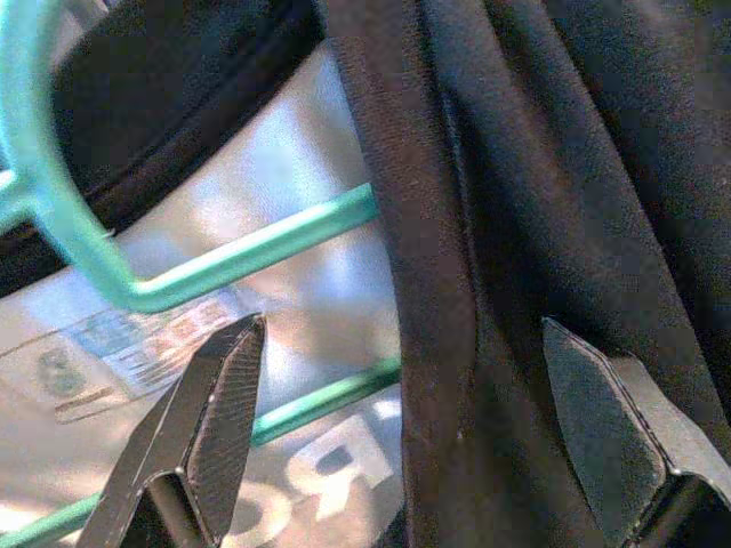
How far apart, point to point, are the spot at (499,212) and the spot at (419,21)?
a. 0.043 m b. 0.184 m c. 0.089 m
a
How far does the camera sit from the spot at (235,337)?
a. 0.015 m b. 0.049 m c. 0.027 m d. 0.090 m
d
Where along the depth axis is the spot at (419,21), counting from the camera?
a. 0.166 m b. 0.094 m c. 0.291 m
b
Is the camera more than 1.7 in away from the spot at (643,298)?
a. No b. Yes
b
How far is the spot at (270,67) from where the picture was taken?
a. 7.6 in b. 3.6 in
b
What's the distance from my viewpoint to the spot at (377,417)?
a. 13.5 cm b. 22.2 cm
a
